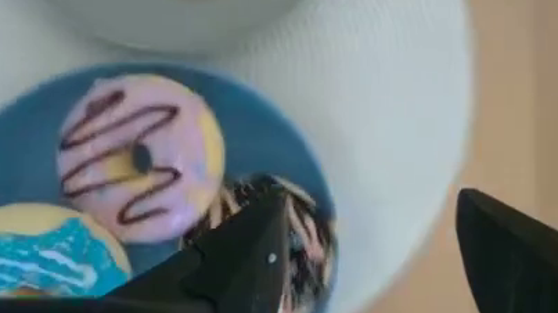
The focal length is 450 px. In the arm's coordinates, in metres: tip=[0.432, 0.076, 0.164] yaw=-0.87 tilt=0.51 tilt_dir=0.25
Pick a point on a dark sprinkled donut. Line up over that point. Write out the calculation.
Dark sprinkled donut: at (310, 248)
Spot straight below the gripper: (275, 201)
Gap right in the image: about 0.013 m
Gap up in the image: about -0.023 m
Image right, in the arm's axes = (cos(yaw), sin(yaw)) = (cos(-0.87), sin(-0.87)) = (0.645, -0.764)
Image up, in the arm's axes = (-sin(yaw), cos(yaw)) = (0.764, 0.645)
Move = gap right * image right + gap up * image up = 0.013 * (0.645, -0.764) + (-0.023) * (0.764, 0.645) = (-0.009, -0.025) m
Goal = tip + move = (0.432, 0.076) + (-0.009, -0.025) = (0.423, 0.051) m
Length of the move = sqrt((-0.009)^2 + (-0.025)^2) = 0.027 m
Already lined up (within 0.02 m)? 0.027 >= 0.02, so no
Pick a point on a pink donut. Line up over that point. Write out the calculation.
Pink donut: at (139, 168)
Spot straight below the gripper: (275, 201)
Gap right in the image: about -0.071 m
Gap up in the image: about 0.017 m
Image right, in the arm's axes = (cos(yaw), sin(yaw)) = (cos(-0.87), sin(-0.87)) = (0.645, -0.764)
Image up, in the arm's axes = (-sin(yaw), cos(yaw)) = (0.764, 0.645)
Move = gap right * image right + gap up * image up = -0.071 * (0.645, -0.764) + 0.017 * (0.764, 0.645) = (-0.033, 0.065) m
Goal = tip + move = (0.432, 0.076) + (-0.033, 0.065) = (0.399, 0.141) m
Length of the move = sqrt((-0.033)^2 + 0.065^2) = 0.073 m
Already lined up (within 0.02 m)? 0.073 >= 0.02, so no
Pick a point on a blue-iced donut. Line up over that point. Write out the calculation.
Blue-iced donut: at (22, 259)
Spot straight below the gripper: (275, 201)
Gap right in the image: about -0.110 m
Gap up in the image: about -0.022 m
Image right, in the arm's axes = (cos(yaw), sin(yaw)) = (cos(-0.87), sin(-0.87)) = (0.645, -0.764)
Image up, in the arm's axes = (-sin(yaw), cos(yaw)) = (0.764, 0.645)
Move = gap right * image right + gap up * image up = -0.110 * (0.645, -0.764) + (-0.022) * (0.764, 0.645) = (-0.088, 0.070) m
Goal = tip + move = (0.432, 0.076) + (-0.088, 0.070) = (0.344, 0.146) m
Length of the move = sqrt((-0.088)^2 + 0.070^2) = 0.112 m
Already lined up (within 0.02 m)? 0.112 >= 0.02, so no
